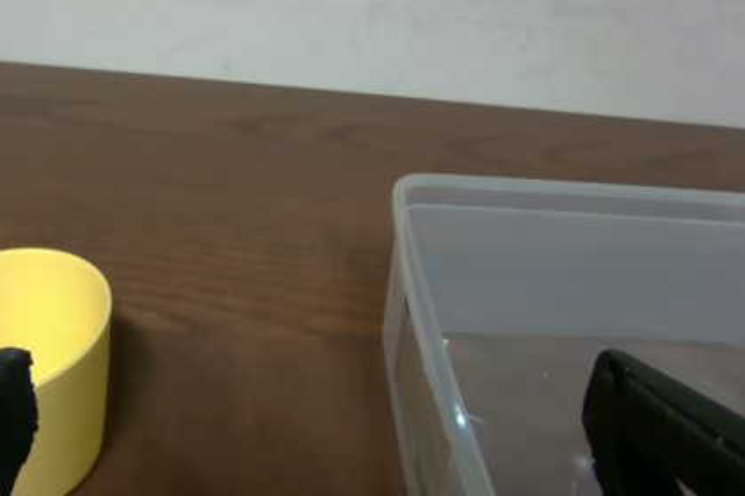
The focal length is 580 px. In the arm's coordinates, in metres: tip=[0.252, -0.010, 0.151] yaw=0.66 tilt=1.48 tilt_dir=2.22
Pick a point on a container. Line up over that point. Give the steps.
Container: pixel (550, 272)
Where the gripper would land: below the picture
Error right in the picture ≈ 0.147 m
Error up in the picture ≈ 0.176 m
Picture right, in the arm's axes = (cos(yaw), sin(yaw)) = (cos(0.66), sin(0.66)) = (0.790, 0.613)
Picture up, in the arm's axes = (-sin(yaw), cos(yaw)) = (-0.613, 0.790)
Move = error right × picture right + error up × picture up = 0.147 × (0.790, 0.613) + 0.176 × (-0.613, 0.790) = (0.008, 0.229) m
Goal = tip + move = (0.252, -0.010) + (0.008, 0.229) = (0.260, 0.219) m
Length of the move = √(0.008² + 0.229²) = 0.229 m
Already lined up (within 0.02 m)? 0.229 ≥ 0.02, so no
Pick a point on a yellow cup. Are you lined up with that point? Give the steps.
Yellow cup: pixel (24, 299)
Where the gripper would land: below the picture
Error right in the picture ≈ -0.106 m
Error up in the picture ≈ 0.114 m
Picture right, in the arm's axes = (cos(yaw), sin(yaw)) = (cos(0.66), sin(0.66)) = (0.790, 0.613)
Picture up, in the arm's axes = (-sin(yaw), cos(yaw)) = (-0.613, 0.790)
Move = error right × picture right + error up × picture up = -0.106 × (0.790, 0.613) + 0.114 × (-0.613, 0.790) = (-0.154, 0.025) m
Goal = tip + move = (0.252, -0.010) + (-0.154, 0.025) = (0.098, 0.015) m
Length of the move = √((-0.154)² + 0.025²) = 0.156 m
Lined up (within 0.02 m)? 0.156 ≥ 0.02, so no
